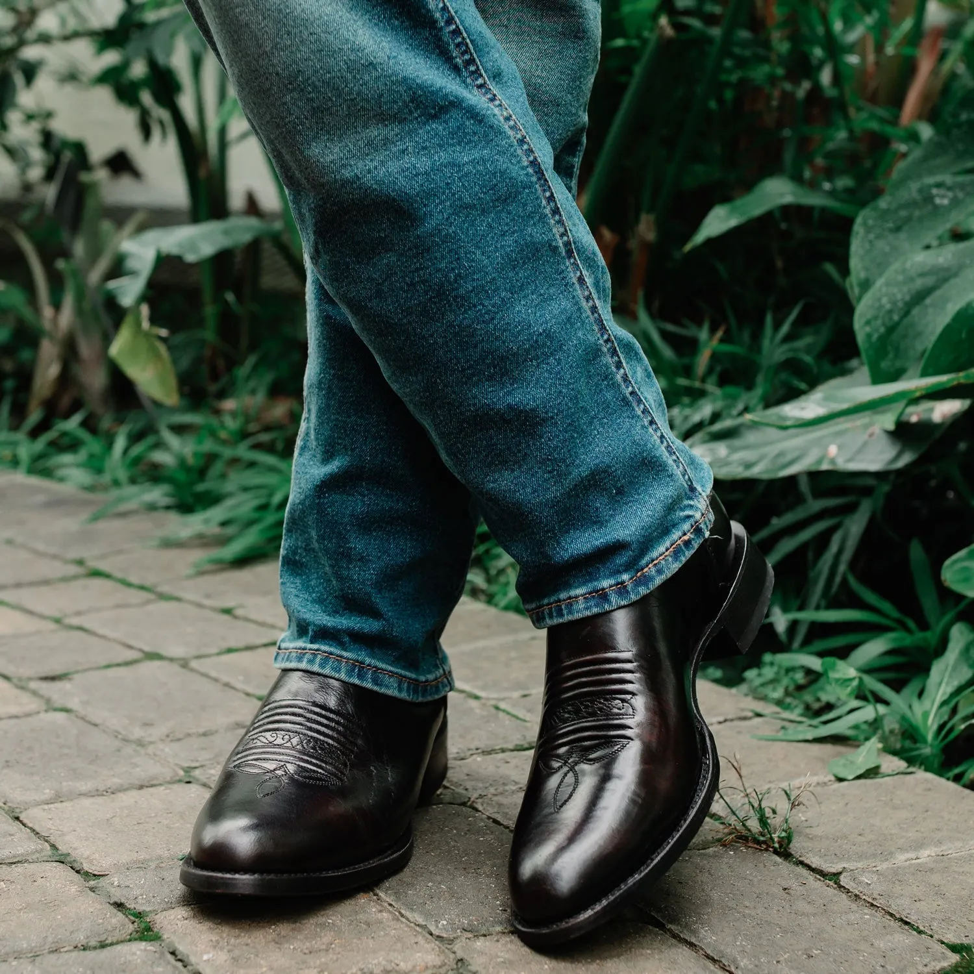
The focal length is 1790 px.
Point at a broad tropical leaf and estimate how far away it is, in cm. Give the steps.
Pixel: (824, 442)
Edge pixels: (701, 456), (966, 407)
Span in pixels = sqrt((966 - 701)^2 + (456 - 407)^2) = 269 px
Physical span ≈ 22.4 cm
Distance = focal length * physical span / span in pixels = 1790 * 22.4 / 269 = 149.1 cm
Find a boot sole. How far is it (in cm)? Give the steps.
Pixel: (652, 869)
Edge pixels: (580, 936), (767, 562)
Span in pixels = sqrt((767 - 580)^2 + (936 - 562)^2) = 418 px
Physical span ≈ 25.0 cm
Distance = focal length * physical span / span in pixels = 1790 * 25.0 / 418 = 107.1 cm
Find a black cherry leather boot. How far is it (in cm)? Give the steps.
Pixel: (627, 741)
Edge pixels: (537, 944), (724, 511)
Span in pixels = sqrt((724 - 537)^2 + (944 - 511)^2) = 472 px
Physical span ≈ 27.7 cm
Distance = focal length * physical span / span in pixels = 1790 * 27.7 / 472 = 105.0 cm
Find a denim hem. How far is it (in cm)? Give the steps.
Pixel: (630, 584)
Edge pixels: (539, 627), (712, 524)
Span in pixels = sqrt((712 - 539)^2 + (627 - 524)^2) = 201 px
Physical span ≈ 11.9 cm
Distance = focal length * physical span / span in pixels = 1790 * 11.9 / 201 = 106.0 cm
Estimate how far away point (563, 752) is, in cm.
105.5
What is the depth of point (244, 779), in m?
1.073
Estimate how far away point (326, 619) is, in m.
1.123
